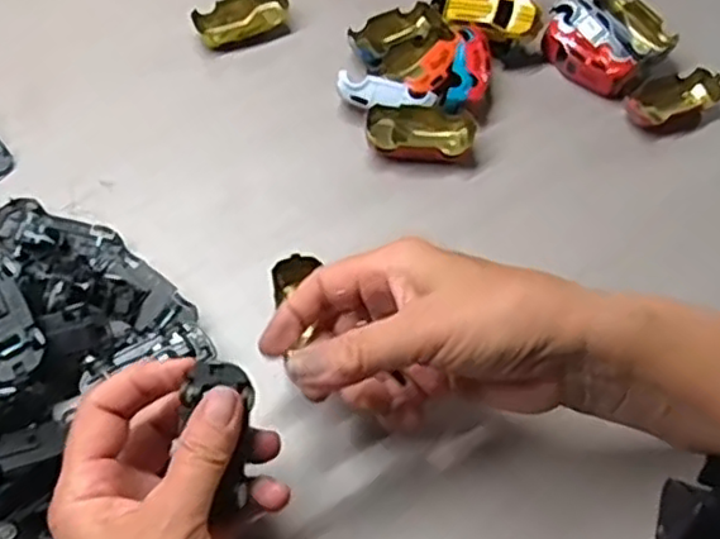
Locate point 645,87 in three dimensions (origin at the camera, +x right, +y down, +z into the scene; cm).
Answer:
(18.3, -11.6, 50.1)

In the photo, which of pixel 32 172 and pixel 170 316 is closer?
pixel 170 316

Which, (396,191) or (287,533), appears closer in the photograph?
(287,533)

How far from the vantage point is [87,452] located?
1.007 feet

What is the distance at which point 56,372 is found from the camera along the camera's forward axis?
1.245 feet

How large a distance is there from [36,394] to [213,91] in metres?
0.224

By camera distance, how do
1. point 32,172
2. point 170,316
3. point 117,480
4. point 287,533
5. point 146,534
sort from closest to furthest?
point 146,534, point 117,480, point 287,533, point 170,316, point 32,172

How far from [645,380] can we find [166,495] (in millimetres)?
192

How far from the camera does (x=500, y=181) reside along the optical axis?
0.479 metres

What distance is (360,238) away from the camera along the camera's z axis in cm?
45.2

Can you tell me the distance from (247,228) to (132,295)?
0.081 metres

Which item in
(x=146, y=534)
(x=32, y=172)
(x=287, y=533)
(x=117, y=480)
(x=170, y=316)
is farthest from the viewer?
(x=32, y=172)

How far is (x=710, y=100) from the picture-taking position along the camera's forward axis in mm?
500

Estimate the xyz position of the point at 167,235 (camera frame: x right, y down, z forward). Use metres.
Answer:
(-0.111, -0.019, 0.449)

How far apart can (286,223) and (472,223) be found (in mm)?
114

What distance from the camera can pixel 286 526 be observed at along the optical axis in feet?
1.197

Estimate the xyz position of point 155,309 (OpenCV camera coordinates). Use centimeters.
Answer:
(-10.7, 2.1, 40.7)

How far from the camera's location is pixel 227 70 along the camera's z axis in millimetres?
512

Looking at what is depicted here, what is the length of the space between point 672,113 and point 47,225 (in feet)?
1.258

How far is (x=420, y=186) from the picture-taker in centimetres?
47.4

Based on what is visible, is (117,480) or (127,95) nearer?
(117,480)

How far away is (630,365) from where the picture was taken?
311 mm

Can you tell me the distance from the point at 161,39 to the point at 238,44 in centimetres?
5.2
